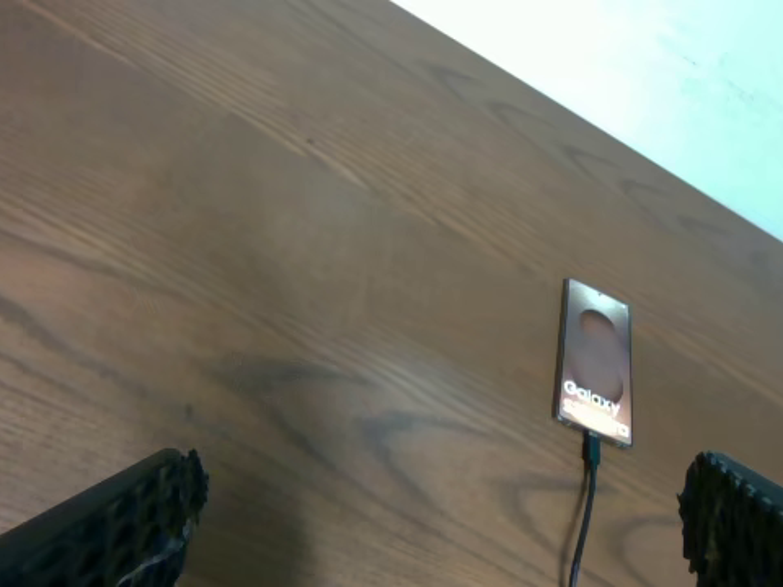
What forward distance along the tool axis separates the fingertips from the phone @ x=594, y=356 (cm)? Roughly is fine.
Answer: 35 centimeters
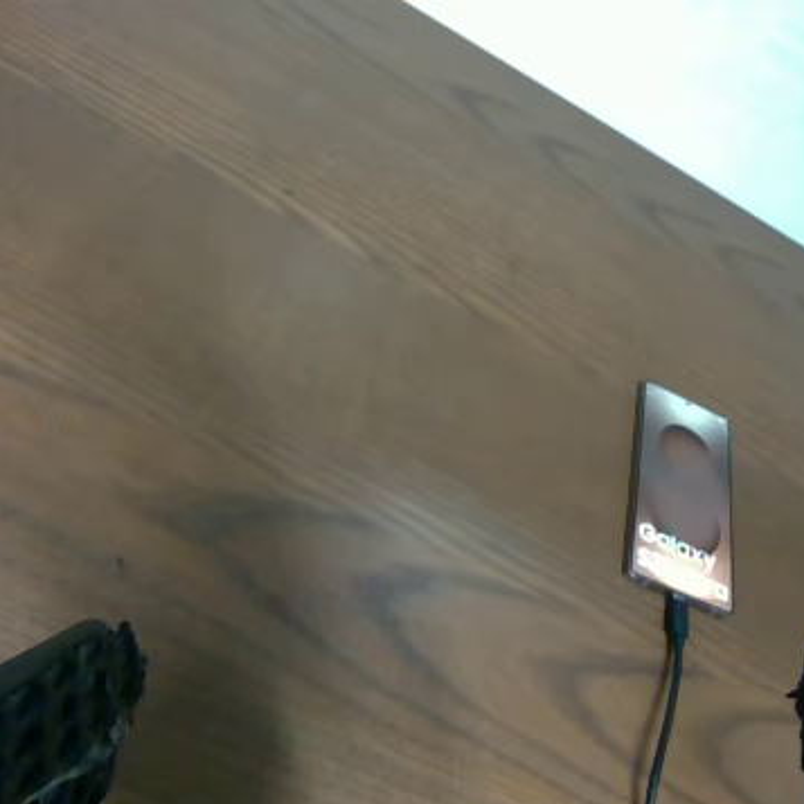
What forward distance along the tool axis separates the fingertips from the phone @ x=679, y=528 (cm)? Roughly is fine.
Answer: 32 centimeters
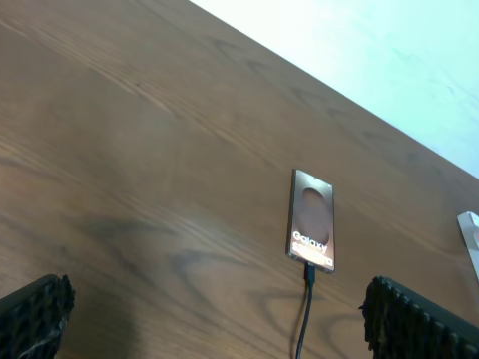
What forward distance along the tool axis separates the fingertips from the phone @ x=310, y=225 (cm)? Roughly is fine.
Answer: 34 centimeters
